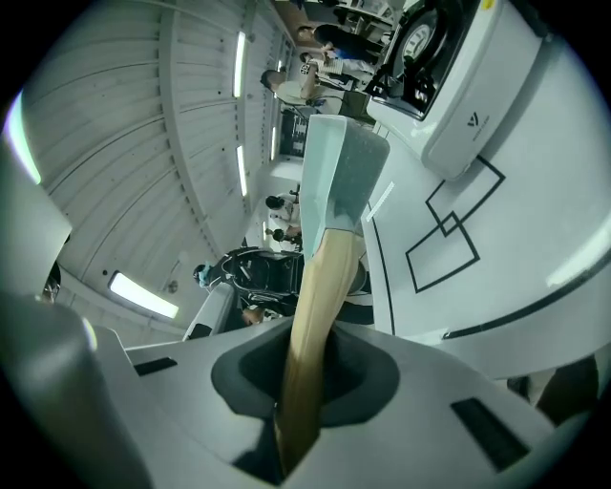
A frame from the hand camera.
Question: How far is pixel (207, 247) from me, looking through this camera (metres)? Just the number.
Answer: 3.01

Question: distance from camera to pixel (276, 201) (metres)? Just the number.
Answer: 2.16

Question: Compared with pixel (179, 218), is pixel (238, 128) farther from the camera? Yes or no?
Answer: yes

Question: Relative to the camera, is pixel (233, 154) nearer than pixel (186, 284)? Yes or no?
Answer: no

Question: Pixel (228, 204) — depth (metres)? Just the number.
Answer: 3.60

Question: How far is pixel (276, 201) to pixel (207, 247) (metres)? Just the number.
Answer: 2.19

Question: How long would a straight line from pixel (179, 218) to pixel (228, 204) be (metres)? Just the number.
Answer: 1.80

